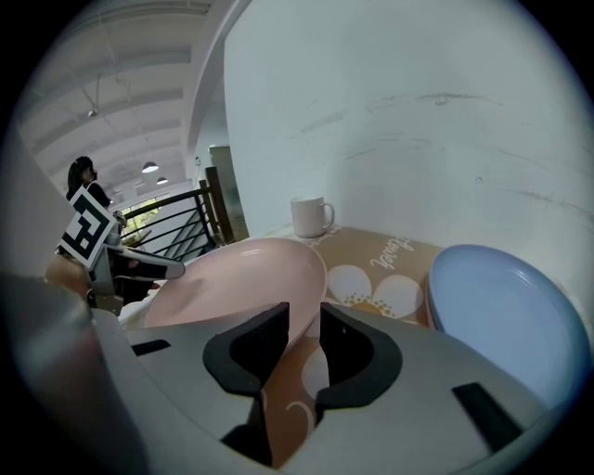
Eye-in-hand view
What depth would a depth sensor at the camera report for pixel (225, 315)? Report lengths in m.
0.146

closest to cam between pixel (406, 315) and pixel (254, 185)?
pixel (406, 315)

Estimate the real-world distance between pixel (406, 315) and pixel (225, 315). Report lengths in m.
0.210

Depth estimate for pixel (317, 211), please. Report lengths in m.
0.312

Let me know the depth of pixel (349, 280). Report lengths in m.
0.188

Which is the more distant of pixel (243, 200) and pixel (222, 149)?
pixel (222, 149)

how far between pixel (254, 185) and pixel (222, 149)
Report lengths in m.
4.209

